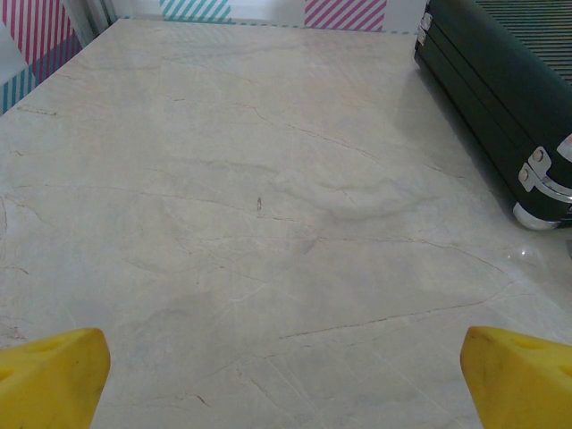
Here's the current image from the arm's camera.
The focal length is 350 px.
How far is the surface at [201, 39] from where the picture was taken?
Options: 549 mm | 363 mm
363 mm

Tell me how far into the scene the surface at [39, 273] sits, measured from the camera.
Options: 107 mm | 177 mm
177 mm

Distance of the surface at [127, 113] from the lens?
Options: 273 mm | 160 mm | 94 mm | 466 mm
273 mm

Camera distance of the surface at [423, 74]?
Options: 140 mm | 29 mm | 64 mm | 307 mm
307 mm

